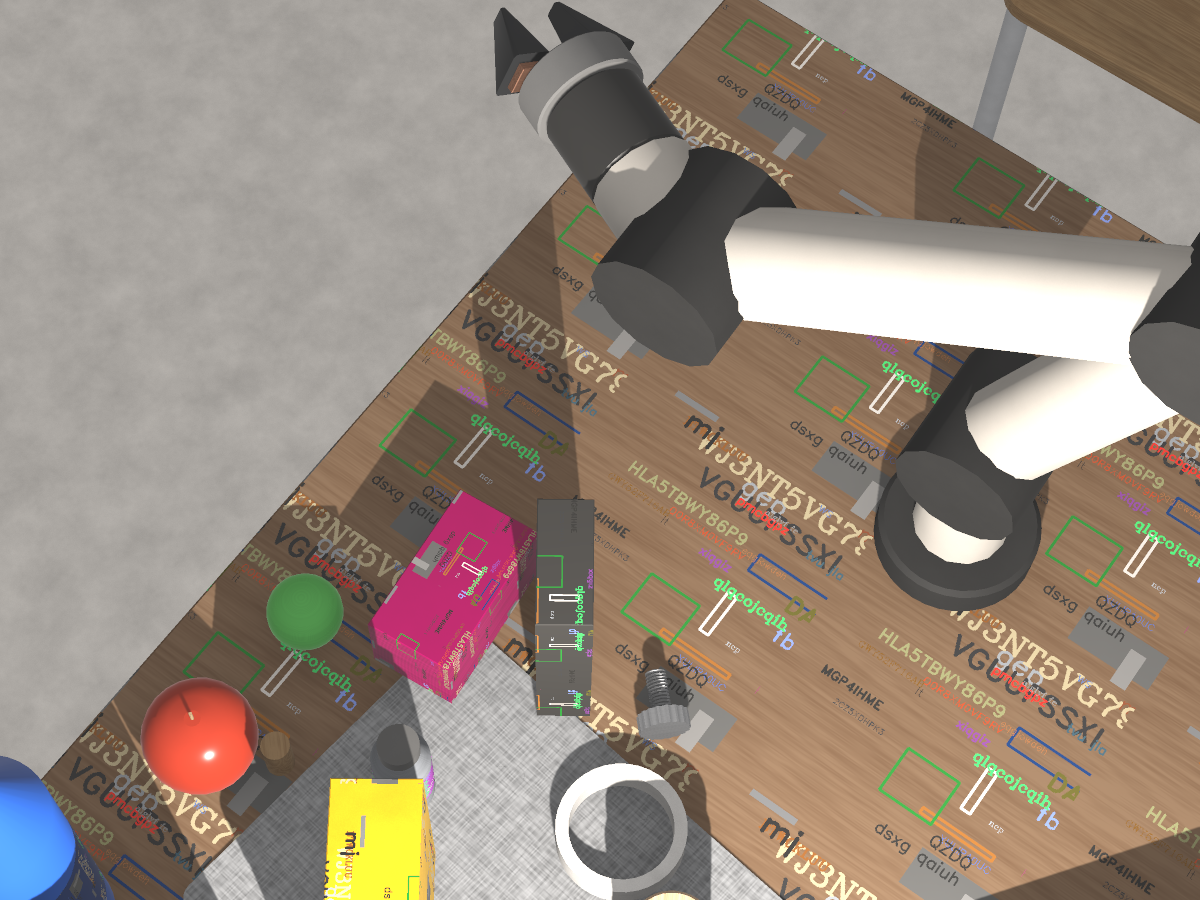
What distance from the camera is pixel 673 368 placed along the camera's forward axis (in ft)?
6.083

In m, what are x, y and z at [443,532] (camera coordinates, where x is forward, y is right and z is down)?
(1.708, -0.114, 0.060)

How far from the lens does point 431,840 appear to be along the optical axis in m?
1.624

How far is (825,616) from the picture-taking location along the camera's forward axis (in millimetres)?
1765

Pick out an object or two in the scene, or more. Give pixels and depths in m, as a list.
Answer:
- box [564, 606]: 1.564 m
- bottle [403, 757]: 1.609 m

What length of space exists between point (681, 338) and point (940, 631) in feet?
1.380

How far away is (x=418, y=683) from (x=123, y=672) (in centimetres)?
108.0

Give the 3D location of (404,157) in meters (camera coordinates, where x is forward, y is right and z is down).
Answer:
(3.032, -0.254, -0.380)

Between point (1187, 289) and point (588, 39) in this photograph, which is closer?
point (1187, 289)

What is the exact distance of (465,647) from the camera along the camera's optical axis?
1.677 metres

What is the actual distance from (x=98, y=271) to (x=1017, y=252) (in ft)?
5.956

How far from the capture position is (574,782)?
1677 millimetres

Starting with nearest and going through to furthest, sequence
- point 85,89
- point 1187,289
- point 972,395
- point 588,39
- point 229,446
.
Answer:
1. point 1187,289
2. point 588,39
3. point 972,395
4. point 229,446
5. point 85,89

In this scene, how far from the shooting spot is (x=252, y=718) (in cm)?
166.9

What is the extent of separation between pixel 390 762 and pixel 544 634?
144 millimetres

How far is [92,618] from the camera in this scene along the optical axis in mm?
2749

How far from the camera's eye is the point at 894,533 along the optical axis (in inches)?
69.17

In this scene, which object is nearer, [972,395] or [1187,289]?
[1187,289]
